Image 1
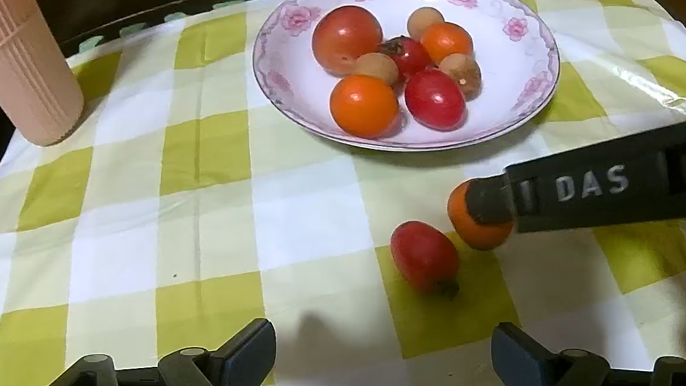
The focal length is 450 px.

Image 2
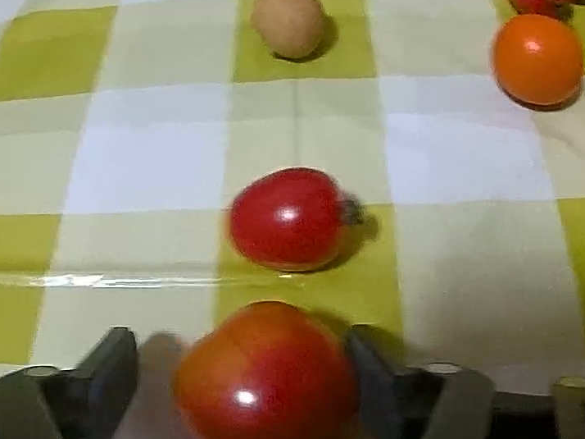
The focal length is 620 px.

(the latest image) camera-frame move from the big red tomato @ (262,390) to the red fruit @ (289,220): 0.9 cm to the right, 3.4 cm up and 4.5 cm forward
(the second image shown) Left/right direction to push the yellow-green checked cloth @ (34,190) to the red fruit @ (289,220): right.
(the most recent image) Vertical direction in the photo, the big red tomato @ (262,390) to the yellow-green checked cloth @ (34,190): up.
